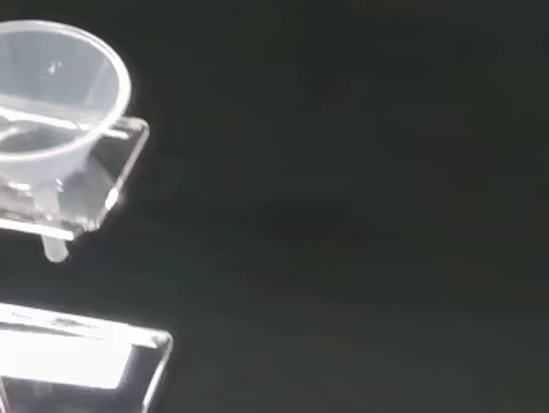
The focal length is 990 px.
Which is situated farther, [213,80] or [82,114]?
[213,80]

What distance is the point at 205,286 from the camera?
64.6 centimetres

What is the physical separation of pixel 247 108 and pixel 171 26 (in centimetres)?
13.2

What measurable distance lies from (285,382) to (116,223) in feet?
0.58

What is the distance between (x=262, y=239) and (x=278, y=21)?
27.4cm

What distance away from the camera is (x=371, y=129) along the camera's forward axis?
2.523 feet

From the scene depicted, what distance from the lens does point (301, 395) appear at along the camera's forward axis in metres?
0.58

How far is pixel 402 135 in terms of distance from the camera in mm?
765

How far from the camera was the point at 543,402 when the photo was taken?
1.910ft

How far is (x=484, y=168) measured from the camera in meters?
0.74

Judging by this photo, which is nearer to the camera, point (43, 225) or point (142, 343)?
point (43, 225)

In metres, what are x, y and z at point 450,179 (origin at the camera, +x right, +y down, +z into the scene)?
(0.131, -0.020, 0.728)

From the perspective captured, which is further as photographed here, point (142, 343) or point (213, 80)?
point (213, 80)

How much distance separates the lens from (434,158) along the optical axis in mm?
746

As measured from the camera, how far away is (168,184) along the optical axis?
2.353 feet

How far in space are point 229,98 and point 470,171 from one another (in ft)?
0.66

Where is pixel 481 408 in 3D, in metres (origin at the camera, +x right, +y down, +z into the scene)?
(0.122, 0.119, 0.578)

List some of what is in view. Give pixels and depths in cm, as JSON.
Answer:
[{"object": "funnel", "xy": [20, 103], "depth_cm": 47.2}]
